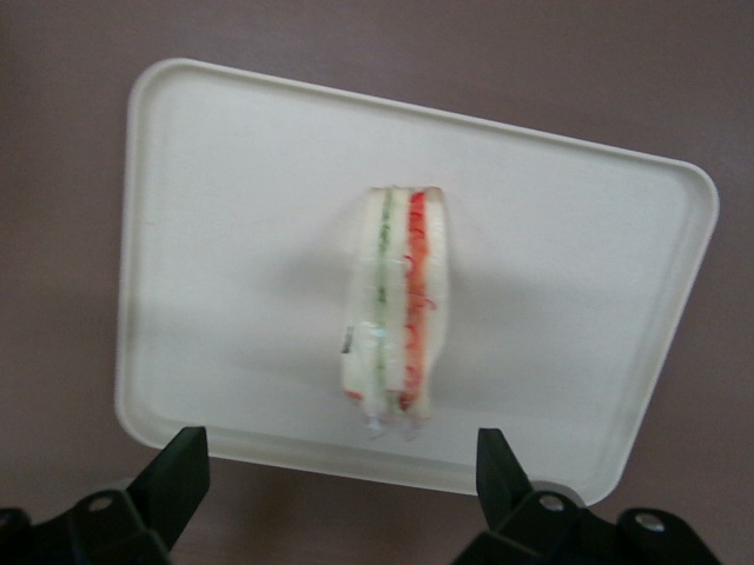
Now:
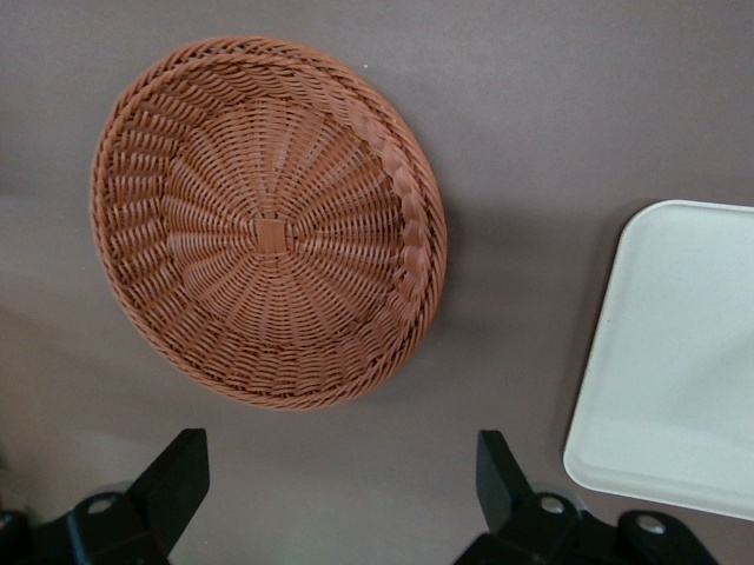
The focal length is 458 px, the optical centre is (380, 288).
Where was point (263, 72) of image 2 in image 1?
out of view
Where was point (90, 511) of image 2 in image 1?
on the gripper
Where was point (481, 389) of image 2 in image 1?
[10, 319]
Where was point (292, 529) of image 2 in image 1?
out of view
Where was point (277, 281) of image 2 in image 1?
out of view
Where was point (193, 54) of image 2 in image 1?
out of view
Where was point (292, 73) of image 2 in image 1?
out of view
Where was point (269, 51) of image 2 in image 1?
out of view
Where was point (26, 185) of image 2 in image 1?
out of view
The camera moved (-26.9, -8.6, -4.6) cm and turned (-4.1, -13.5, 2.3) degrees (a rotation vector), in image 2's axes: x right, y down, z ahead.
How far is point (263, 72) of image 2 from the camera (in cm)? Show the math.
Match in image 1: out of view, so can't triangulate
Depth by eye ≈ 32.0 cm
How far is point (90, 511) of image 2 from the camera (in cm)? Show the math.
Match in image 1: it moves with the camera, so can't triangulate
Depth by eye ≈ 10.1 cm
